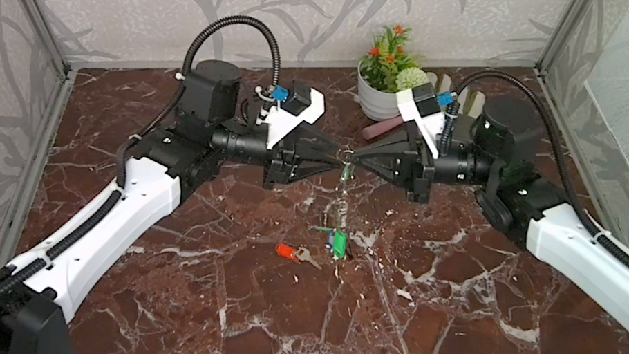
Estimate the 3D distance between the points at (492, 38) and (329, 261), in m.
0.696
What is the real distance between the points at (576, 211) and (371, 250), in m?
0.431
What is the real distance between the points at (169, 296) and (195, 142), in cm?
39.5
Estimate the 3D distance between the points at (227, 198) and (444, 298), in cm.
43.7
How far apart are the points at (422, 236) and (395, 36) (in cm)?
40.3
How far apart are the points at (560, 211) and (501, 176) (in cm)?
7.3
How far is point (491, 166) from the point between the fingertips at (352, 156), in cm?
17.6
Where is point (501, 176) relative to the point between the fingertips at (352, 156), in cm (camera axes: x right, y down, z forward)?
17.1, 1.8, -7.4
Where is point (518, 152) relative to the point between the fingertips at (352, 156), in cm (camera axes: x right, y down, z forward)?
18.1, -1.4, -9.7
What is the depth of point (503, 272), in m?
0.913
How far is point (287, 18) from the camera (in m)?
1.191
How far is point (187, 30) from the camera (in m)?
1.211
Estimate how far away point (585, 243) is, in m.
0.529
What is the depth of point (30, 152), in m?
1.143
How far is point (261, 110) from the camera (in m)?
0.624
